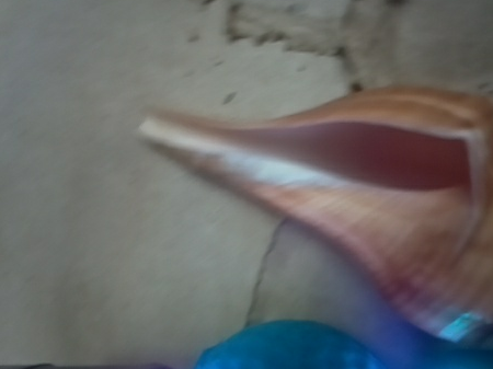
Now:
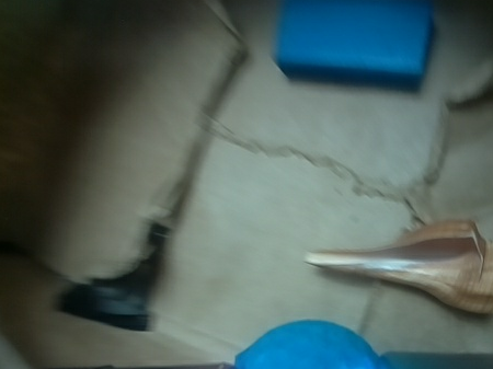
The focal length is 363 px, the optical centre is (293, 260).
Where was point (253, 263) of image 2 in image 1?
[24, 200]
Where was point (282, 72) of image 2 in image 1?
out of view
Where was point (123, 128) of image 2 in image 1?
out of view
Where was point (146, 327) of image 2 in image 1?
out of view
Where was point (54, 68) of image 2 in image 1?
out of view
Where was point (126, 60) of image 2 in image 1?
out of view
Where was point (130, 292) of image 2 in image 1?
out of view
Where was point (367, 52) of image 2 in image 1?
out of view
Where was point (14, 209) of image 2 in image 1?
out of view
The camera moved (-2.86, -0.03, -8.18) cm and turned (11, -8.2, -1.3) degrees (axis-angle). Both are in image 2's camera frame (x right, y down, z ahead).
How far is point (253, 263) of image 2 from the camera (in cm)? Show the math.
Same point in image 1: (24, 200)
Lens distortion: too large to triangulate
Estimated depth ~ 16.5 cm
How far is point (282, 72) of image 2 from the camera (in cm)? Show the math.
Same point in image 1: out of view, so can't triangulate
Estimated depth ~ 15.9 cm
